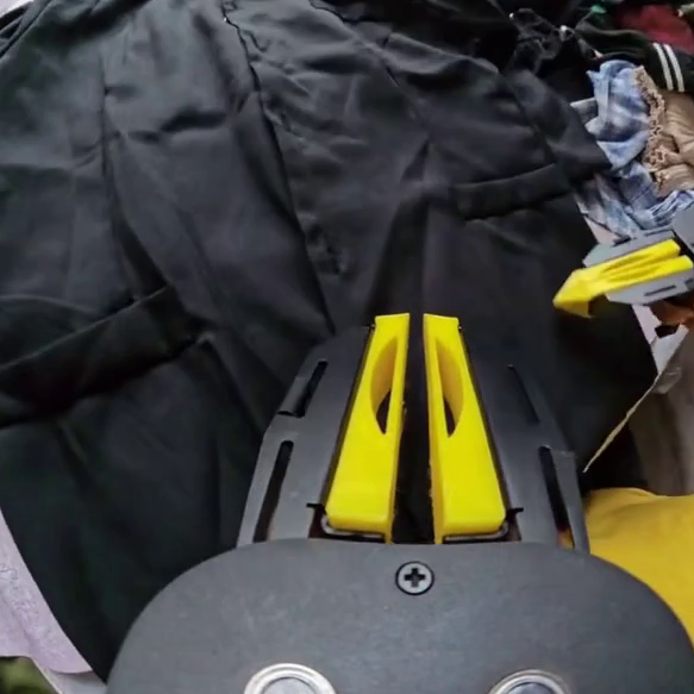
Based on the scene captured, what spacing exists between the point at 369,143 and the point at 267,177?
0.330ft

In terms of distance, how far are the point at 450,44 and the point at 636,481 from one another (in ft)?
2.704

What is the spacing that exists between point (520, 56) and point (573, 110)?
14.2cm

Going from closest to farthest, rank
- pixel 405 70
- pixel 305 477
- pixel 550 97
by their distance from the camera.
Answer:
pixel 305 477 < pixel 405 70 < pixel 550 97

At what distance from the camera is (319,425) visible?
0.273ft

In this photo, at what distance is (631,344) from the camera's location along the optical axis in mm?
278

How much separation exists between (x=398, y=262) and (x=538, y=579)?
224 mm

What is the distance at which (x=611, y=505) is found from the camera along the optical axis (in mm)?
377

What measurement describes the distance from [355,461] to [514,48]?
24.12 inches

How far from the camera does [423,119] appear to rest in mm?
287

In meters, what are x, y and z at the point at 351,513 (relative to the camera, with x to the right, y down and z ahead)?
(0.000, 0.034, 0.065)

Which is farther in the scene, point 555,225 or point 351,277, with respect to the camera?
point 555,225

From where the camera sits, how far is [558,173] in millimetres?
295

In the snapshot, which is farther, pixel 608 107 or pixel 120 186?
pixel 608 107

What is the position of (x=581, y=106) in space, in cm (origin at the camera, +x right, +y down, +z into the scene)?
(35.9, -38.4, 35.5)

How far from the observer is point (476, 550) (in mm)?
49

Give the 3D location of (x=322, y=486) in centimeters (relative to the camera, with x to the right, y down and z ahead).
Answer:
(-0.6, 3.0, 7.0)

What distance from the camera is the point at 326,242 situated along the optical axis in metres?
0.227

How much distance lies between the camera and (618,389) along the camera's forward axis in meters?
0.273

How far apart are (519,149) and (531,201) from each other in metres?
0.068

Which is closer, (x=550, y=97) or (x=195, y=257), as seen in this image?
(x=195, y=257)

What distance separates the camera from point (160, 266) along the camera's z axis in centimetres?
19.2

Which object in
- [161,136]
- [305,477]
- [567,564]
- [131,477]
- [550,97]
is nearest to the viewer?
[567,564]
